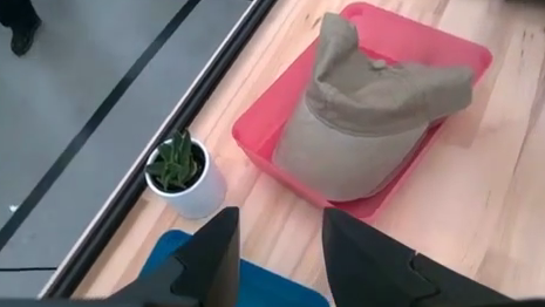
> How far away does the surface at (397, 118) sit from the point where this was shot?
I'd say 15.3 inches.
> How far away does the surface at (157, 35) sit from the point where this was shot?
I'd say 76.7 inches.
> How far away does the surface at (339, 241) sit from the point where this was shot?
I'd say 3.6 inches.
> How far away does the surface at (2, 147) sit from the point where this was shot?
I'd say 66.9 inches.
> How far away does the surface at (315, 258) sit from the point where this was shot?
I'd say 16.5 inches.
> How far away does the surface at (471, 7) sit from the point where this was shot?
I'd say 22.2 inches.
